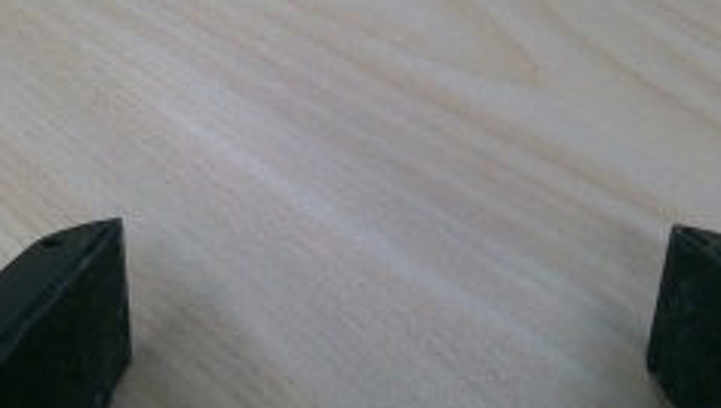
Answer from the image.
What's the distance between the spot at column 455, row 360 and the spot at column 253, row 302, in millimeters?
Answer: My estimate is 33 mm.
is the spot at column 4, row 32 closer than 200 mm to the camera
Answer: Yes.
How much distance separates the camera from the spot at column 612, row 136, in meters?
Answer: The camera is 0.126 m from the spot at column 612, row 136.
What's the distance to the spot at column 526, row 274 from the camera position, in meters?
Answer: Somewhere near 0.111 m.
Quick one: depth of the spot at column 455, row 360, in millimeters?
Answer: 103 mm, roughly.
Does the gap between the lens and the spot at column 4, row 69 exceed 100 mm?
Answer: Yes.
